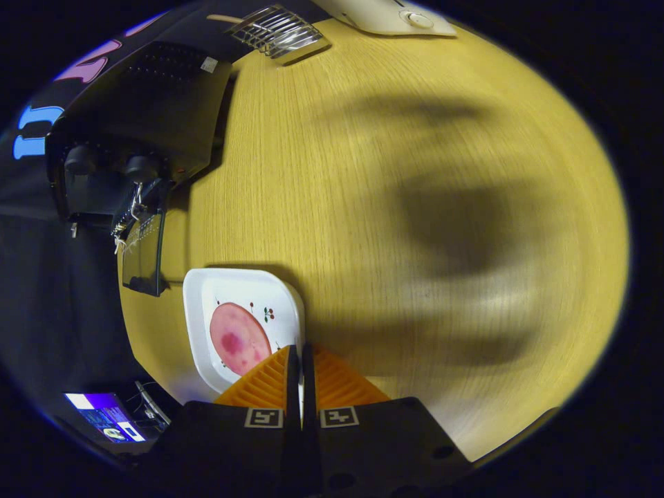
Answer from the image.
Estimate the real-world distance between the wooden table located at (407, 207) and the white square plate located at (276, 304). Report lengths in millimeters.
Somewhere around 116 mm.
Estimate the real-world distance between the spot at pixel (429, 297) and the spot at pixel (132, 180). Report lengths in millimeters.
Somewhere around 264 mm.
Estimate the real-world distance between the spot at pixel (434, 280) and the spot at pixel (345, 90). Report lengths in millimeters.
Somewhere around 167 mm.
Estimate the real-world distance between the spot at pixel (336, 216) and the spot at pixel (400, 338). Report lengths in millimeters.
Somewhere around 95 mm.
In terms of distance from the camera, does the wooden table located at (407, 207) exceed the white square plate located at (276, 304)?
Nope.
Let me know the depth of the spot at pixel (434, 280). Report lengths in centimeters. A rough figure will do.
The spot at pixel (434, 280) sits about 11 cm away.
